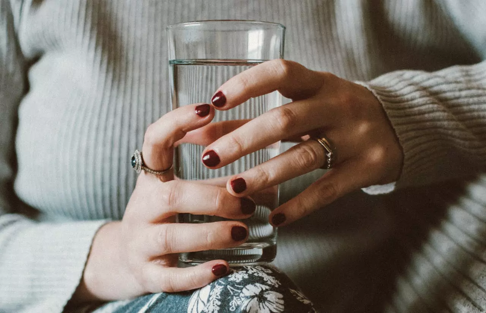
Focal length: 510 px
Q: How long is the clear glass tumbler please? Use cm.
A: 14 centimeters.
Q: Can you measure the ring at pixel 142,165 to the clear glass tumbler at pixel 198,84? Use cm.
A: 6 centimeters.
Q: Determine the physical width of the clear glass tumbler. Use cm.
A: 6 centimeters.
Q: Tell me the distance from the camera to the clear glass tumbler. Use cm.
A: 28 centimeters.
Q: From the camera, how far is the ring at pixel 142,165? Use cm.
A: 30 centimeters.
